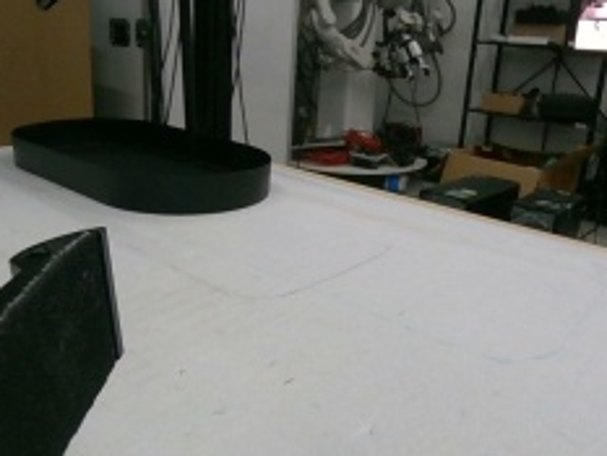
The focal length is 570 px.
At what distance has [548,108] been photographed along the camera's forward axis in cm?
273.5

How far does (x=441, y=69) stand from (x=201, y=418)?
334.2 centimetres

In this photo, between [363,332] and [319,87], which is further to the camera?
[319,87]

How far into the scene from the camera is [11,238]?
1.215ft

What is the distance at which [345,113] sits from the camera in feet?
10.291

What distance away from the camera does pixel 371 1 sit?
112.85 inches

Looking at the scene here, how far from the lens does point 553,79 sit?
2.993 metres

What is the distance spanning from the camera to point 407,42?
299.6cm

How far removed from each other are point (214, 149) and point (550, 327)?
1.270ft

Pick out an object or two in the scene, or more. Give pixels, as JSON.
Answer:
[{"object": "tray", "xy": [144, 170]}]

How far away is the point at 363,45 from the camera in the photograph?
2.941 m

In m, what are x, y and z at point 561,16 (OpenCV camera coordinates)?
(1.269, -1.037, 2.718)

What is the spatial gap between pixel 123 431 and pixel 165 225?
0.227m

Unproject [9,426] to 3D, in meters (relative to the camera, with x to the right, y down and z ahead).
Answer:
(-0.033, 0.022, 0.064)

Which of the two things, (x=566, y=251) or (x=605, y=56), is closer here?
(x=566, y=251)

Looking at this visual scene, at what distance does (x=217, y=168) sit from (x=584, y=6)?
4.533ft

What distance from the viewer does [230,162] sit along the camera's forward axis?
567mm
